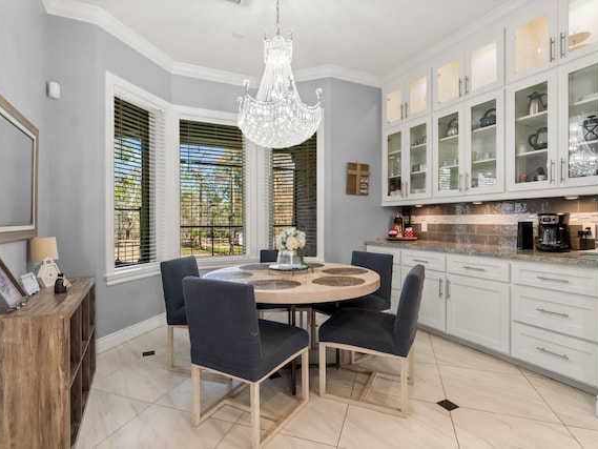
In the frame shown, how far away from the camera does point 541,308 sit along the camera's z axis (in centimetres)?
254

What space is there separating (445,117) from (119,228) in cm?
339

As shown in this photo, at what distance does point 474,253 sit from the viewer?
9.84ft

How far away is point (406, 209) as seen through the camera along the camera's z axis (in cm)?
450

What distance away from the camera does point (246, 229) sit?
428cm

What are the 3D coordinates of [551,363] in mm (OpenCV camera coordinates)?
(1752, 965, 2484)

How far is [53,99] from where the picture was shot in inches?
110

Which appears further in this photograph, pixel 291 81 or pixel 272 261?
pixel 272 261

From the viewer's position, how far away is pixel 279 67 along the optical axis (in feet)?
8.80

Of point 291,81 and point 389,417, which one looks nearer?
point 389,417

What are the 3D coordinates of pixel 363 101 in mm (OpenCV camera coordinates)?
(769, -1481, 4249)

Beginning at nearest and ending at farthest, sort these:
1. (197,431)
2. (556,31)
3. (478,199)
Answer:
(197,431) < (556,31) < (478,199)

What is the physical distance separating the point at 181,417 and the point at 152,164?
2537mm

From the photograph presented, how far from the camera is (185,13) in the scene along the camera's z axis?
2.95 m

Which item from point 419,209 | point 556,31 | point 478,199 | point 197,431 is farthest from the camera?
point 419,209

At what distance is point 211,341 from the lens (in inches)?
71.7

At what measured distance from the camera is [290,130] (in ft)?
8.95

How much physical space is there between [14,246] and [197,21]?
2.32 metres

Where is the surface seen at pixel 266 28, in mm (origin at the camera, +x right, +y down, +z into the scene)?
(-299, -1786, 3203)

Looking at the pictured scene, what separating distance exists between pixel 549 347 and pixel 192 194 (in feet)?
11.7

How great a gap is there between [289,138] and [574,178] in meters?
2.11

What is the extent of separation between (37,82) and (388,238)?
3.68 m

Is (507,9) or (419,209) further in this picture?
(419,209)
